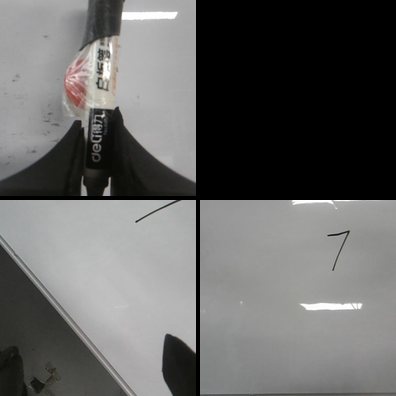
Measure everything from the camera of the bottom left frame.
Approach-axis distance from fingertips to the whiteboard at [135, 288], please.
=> 23 cm
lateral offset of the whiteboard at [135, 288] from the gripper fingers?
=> 7 cm to the right
